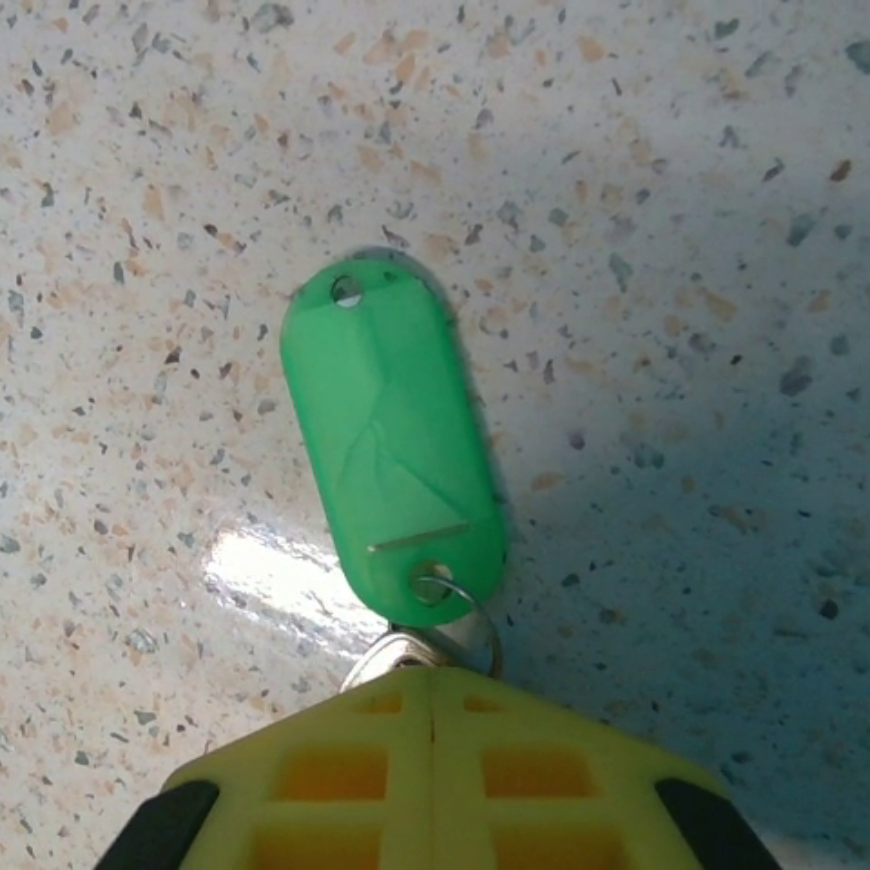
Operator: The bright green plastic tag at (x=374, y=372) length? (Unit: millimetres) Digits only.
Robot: 49
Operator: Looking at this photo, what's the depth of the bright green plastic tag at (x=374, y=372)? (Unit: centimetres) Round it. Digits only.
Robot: 9
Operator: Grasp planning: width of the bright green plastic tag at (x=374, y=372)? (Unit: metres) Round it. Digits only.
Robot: 0.02
